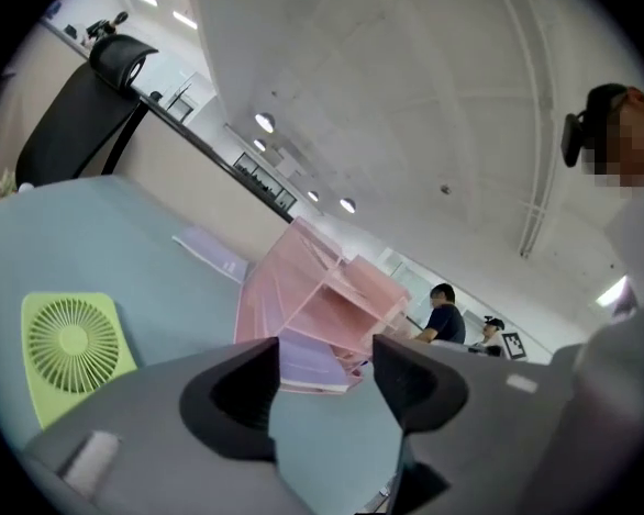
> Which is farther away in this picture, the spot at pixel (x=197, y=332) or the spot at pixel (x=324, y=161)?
the spot at pixel (x=324, y=161)
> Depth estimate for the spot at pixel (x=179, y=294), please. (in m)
0.28 meters
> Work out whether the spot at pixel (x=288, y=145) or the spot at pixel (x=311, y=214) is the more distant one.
the spot at pixel (x=311, y=214)
